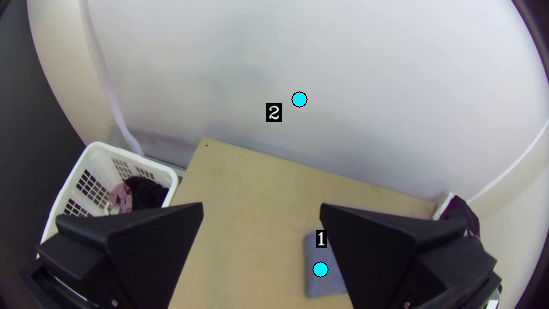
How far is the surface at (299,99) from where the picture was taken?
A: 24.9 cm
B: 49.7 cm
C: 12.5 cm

B

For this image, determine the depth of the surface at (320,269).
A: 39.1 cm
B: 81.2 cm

A

